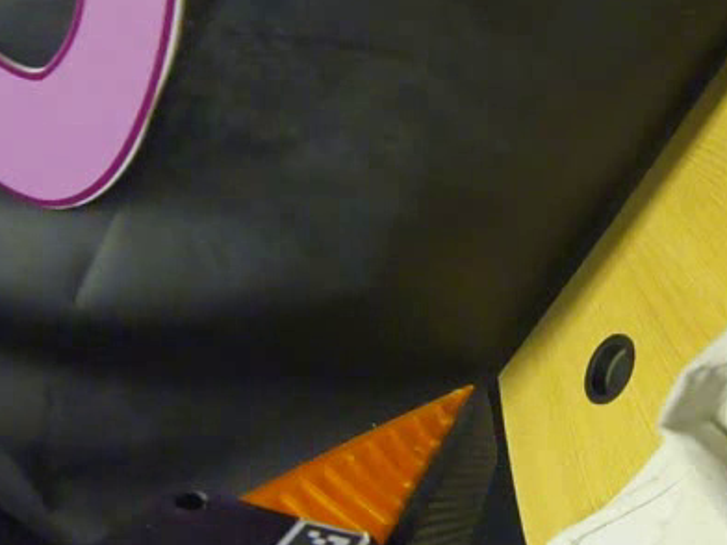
Find the depth of point (x=672, y=6).
28.5 cm.

Find the depth of point (x=191, y=447).
Looks like 44.7 cm.

Answer this for the image: point (x=379, y=45) closer to the camera than point (x=590, y=369)? Yes or no?
yes

Which one is closer up, point (x=312, y=364) or point (x=609, y=319)?
Point (x=609, y=319) is closer to the camera.

i need the depth for point (x=492, y=125)
I'd say 33.4 cm.

Q: distance between point (x=609, y=319) and point (x=191, y=447)?
Straight line: 33.9 cm.

Taking depth into account, what's the distance between point (x=312, y=364) and point (x=590, y=369)?
Estimated: 19.6 cm.

